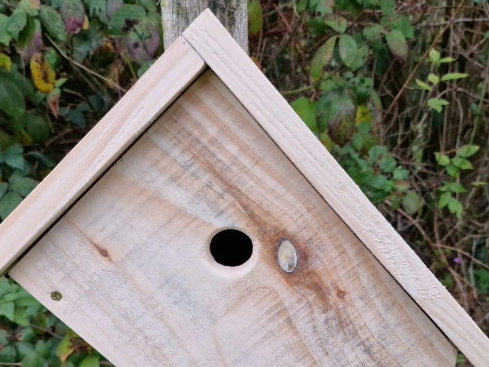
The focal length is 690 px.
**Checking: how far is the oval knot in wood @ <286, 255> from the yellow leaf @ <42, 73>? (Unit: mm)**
459 millimetres

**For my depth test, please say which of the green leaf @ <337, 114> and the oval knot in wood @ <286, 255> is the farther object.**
The green leaf

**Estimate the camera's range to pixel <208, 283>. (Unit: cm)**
54.5 centimetres

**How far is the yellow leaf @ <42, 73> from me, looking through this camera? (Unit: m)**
0.829 metres

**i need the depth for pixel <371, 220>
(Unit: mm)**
498 millimetres

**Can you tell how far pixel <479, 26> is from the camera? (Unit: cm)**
103.9 centimetres

